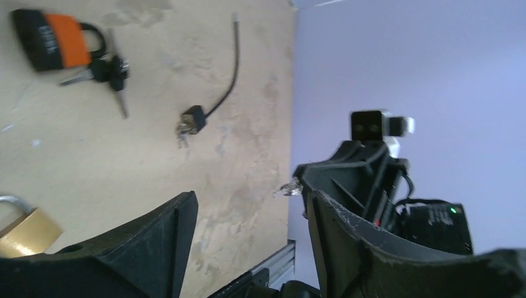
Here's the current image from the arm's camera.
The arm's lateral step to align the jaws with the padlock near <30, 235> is 191 mm left.
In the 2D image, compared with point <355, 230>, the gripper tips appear higher.
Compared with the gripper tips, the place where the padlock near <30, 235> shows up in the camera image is lower.
